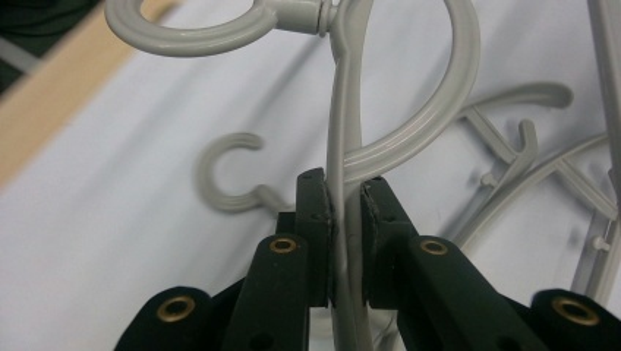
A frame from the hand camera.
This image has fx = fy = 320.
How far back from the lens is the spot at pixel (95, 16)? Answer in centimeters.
34.3 centimeters

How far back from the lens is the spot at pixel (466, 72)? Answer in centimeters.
8.8 centimeters

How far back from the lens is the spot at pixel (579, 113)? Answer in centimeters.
25.3 centimeters

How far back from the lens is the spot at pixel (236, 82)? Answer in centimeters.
28.0 centimeters

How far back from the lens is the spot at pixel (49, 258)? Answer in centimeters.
23.6 centimeters

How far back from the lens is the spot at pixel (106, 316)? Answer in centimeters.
21.9 centimeters

